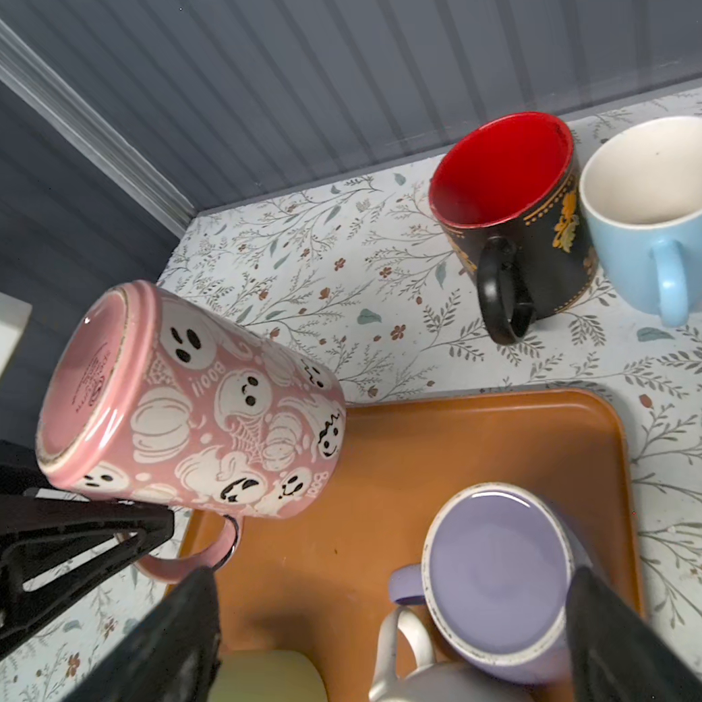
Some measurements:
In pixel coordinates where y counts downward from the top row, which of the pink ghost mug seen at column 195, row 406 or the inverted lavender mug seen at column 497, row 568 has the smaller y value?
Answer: the pink ghost mug
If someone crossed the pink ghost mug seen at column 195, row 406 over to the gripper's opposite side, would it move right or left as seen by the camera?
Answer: right
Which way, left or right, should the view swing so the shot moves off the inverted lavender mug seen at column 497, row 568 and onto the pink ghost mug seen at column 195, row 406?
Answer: left
